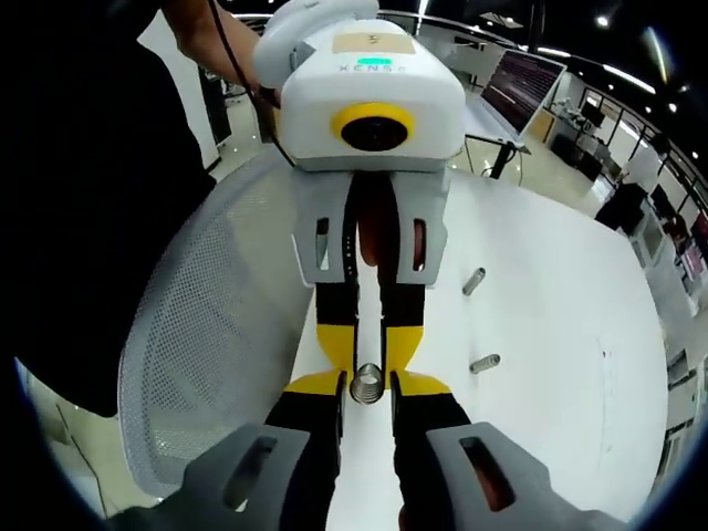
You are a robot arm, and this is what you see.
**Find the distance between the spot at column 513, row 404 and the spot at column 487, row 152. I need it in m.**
Approximately 2.922 m.

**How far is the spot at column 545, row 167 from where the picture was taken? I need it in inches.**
Approximately 94.6 in.

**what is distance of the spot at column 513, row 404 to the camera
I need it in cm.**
Approximately 23.6 cm.

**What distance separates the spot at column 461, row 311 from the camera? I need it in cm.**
Approximately 31.8 cm.

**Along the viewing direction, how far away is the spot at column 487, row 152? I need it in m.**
Approximately 2.293 m.

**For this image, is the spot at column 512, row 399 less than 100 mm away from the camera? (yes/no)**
No.

